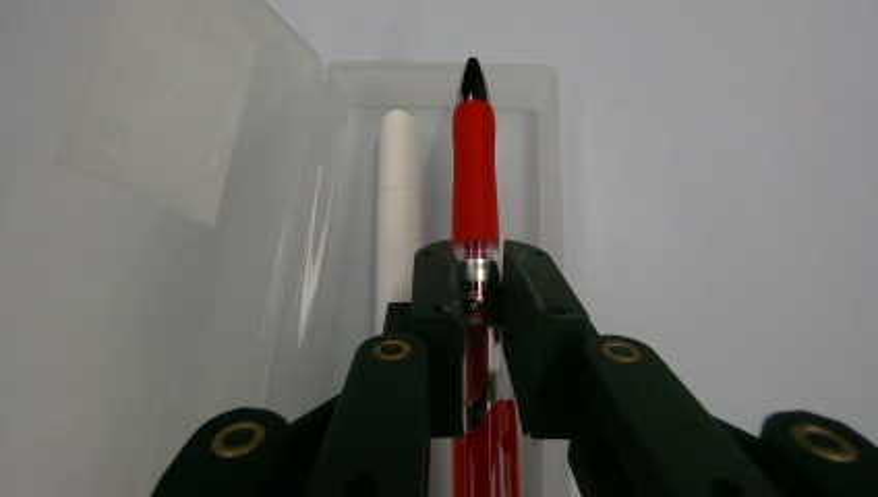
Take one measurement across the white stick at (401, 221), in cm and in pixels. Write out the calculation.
Physical span ≈ 1.3 cm
Endpoints: (378, 221), (422, 222)
Apparent span = √((422 − 378)² + (222 − 221)²) = 44 px
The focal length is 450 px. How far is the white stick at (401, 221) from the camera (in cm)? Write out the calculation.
Depth = focal length × physical span / apparent span = 450 × 1.3 / 44 = 13.3 cm
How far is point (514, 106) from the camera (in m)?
0.156
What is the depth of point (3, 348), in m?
0.137
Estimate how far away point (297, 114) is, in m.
0.146
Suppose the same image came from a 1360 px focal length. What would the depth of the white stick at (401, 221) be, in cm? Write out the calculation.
Depth = focal length × physical span / apparent span = 1360 × 1.3 / 44 = 40.2 cm
